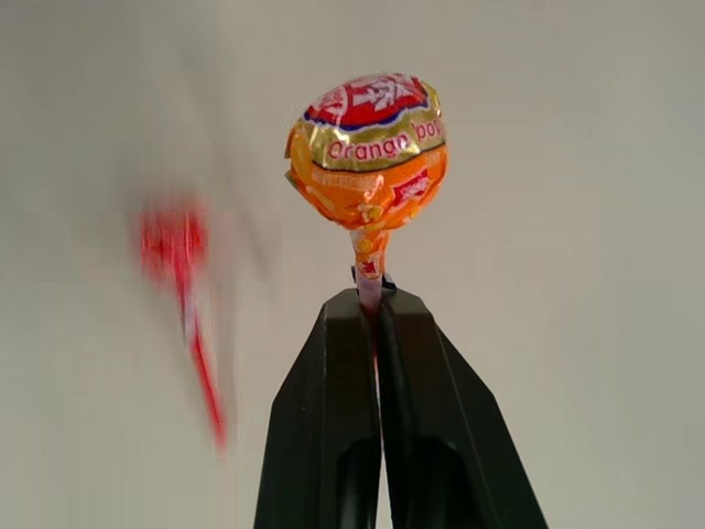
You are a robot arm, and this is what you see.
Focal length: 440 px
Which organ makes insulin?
The pancreas.
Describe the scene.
A black gripper holds a lollipop in a shiny orange, gold and red wrapper by its stick. To the left, a blurry red lollipop lies on a plain pale surface.
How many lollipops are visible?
Two lollipops.
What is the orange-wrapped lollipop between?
It is held between the two black gripper jaws.
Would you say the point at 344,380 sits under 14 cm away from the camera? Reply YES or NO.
YES
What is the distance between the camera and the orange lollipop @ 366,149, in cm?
About 8.2 cm
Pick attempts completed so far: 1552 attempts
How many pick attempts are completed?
1552 pick attempts have been completed so far.
